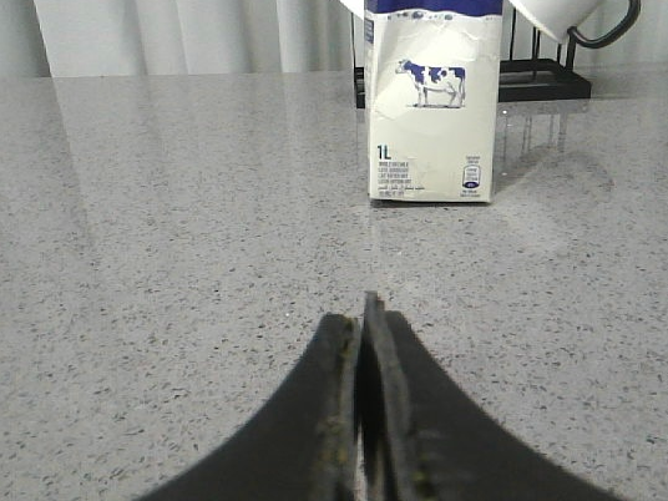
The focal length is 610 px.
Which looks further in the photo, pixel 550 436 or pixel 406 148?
pixel 406 148

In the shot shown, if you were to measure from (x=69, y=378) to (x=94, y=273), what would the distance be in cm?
8.6

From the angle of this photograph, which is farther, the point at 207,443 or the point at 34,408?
the point at 34,408

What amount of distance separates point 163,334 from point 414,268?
0.400 ft

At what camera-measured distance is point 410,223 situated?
351mm

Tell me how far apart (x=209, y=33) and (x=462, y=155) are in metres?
0.49

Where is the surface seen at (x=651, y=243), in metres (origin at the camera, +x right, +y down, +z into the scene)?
(0.165, -0.004, 0.315)

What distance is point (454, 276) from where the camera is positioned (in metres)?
0.30

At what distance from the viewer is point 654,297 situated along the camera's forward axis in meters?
0.27

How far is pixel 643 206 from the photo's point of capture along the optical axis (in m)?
0.35

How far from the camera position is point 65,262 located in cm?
33.4

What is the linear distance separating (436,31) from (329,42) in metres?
0.45

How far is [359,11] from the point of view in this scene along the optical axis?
1.672ft

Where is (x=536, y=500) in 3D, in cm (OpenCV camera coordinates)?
(2.0, 2.5, 6.2)

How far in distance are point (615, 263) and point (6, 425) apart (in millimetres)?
270

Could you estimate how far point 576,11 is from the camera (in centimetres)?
51.7

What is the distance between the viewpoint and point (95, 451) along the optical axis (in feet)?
0.70

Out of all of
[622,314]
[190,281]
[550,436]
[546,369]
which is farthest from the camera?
[190,281]

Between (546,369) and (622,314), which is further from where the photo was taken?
(622,314)

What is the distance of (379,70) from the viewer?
334 mm

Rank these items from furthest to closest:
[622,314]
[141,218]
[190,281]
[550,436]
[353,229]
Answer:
[141,218] → [353,229] → [190,281] → [622,314] → [550,436]

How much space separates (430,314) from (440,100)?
131 mm

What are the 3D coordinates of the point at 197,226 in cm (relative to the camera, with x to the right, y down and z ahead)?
(-8.1, -1.5, 36.5)
